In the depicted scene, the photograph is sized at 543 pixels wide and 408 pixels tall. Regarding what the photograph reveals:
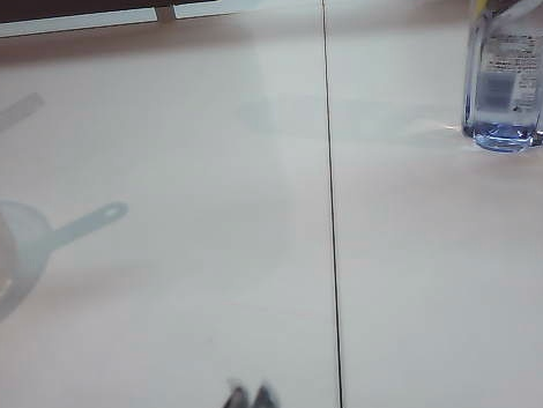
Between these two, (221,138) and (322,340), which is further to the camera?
(221,138)

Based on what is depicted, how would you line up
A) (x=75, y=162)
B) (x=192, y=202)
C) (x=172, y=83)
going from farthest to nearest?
1. (x=172, y=83)
2. (x=75, y=162)
3. (x=192, y=202)

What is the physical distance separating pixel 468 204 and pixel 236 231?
14.6 cm

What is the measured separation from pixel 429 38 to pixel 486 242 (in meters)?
0.312

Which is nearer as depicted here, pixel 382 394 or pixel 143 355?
pixel 382 394

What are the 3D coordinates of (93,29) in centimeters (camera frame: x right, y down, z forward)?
(-23.0, -22.6, 69.2)

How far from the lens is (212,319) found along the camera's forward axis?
0.911ft

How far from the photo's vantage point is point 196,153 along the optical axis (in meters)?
0.413

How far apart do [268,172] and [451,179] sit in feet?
0.416

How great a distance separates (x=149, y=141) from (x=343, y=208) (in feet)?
0.610

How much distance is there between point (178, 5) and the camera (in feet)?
2.118

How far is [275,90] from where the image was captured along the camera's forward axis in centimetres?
48.4

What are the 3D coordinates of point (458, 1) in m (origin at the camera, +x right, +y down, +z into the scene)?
(0.222, -0.240, 0.610)

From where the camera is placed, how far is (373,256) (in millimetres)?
297

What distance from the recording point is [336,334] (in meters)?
0.259

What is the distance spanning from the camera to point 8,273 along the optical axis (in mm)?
323

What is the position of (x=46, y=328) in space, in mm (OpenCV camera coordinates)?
(-119, 66, 289)

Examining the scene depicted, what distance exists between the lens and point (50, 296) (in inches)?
12.14

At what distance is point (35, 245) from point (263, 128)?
18.8 centimetres

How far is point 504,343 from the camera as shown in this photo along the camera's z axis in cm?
24.1

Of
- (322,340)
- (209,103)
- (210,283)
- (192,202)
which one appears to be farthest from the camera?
(209,103)

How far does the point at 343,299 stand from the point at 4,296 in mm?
194

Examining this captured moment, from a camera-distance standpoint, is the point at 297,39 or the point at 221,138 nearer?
the point at 221,138
